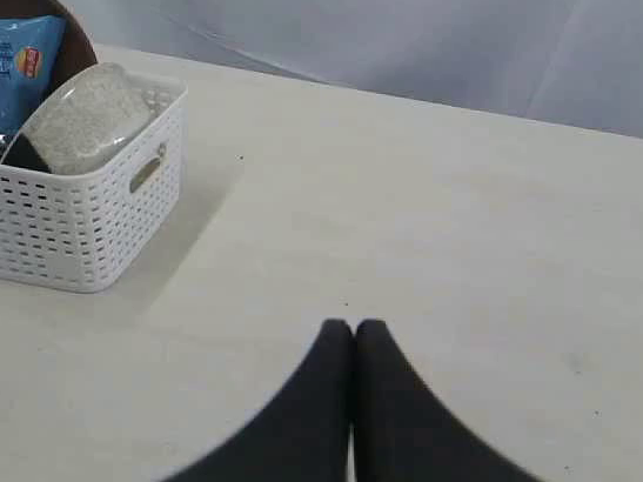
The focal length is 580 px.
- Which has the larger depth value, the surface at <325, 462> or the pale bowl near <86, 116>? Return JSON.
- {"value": "pale bowl near <86, 116>"}
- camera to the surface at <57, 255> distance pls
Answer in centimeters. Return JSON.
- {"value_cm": 35.6}
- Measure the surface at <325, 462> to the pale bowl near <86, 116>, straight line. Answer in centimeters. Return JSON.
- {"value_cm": 33.2}
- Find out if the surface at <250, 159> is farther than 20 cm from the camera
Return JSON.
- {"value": true}
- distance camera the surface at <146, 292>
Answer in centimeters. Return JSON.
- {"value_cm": 38.7}
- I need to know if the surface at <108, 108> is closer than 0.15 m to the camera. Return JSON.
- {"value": false}
